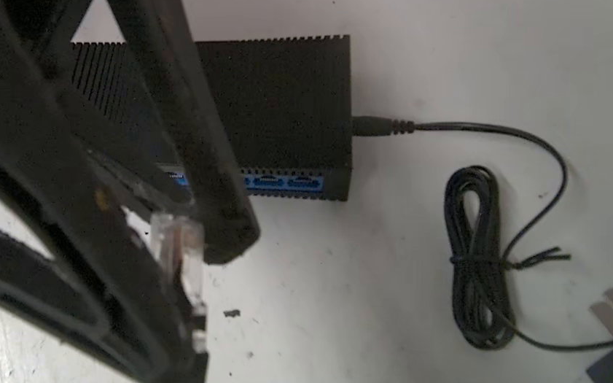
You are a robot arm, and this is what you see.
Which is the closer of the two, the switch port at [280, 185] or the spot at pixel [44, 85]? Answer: The spot at pixel [44, 85], I think.
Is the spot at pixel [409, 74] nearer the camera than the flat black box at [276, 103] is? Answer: Nope.
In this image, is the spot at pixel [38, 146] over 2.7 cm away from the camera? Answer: Yep.
